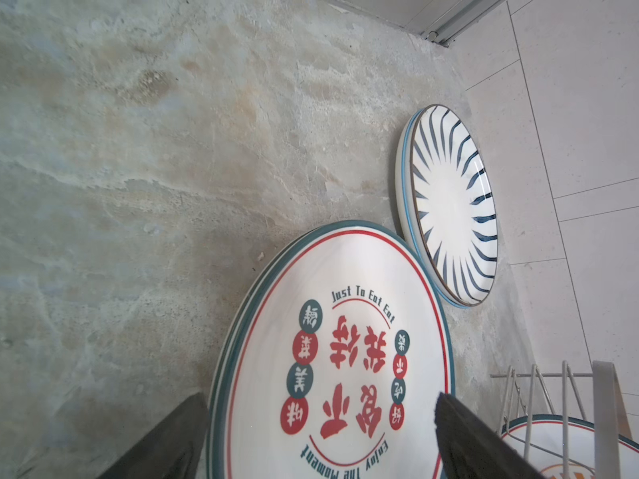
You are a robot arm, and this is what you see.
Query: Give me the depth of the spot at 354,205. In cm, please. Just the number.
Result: 22.1
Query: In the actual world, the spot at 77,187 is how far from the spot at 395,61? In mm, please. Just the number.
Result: 315
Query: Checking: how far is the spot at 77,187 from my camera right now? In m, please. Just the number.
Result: 0.110
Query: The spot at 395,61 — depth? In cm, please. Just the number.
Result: 30.8
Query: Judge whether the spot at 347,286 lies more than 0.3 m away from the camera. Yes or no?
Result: no
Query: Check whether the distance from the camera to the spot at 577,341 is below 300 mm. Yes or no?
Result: no
